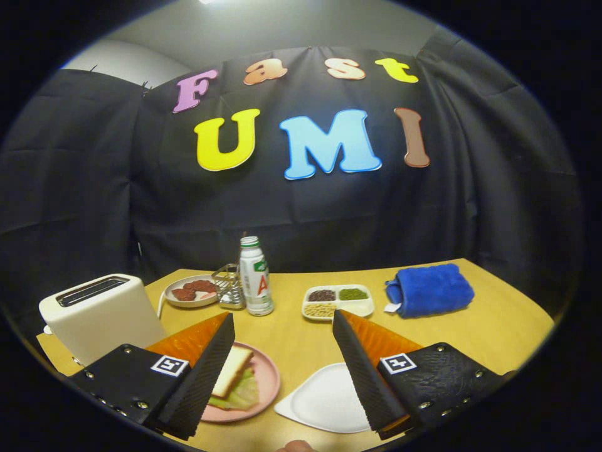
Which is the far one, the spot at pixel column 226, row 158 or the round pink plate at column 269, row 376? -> the spot at pixel column 226, row 158
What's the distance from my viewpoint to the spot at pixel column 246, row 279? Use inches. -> 15.8 inches
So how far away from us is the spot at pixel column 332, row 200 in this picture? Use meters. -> 0.742 meters
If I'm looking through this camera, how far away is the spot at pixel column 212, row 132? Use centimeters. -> 77.6 centimeters
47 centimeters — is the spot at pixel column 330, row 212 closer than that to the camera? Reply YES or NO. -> NO
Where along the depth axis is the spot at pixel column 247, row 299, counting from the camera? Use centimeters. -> 41.7 centimeters
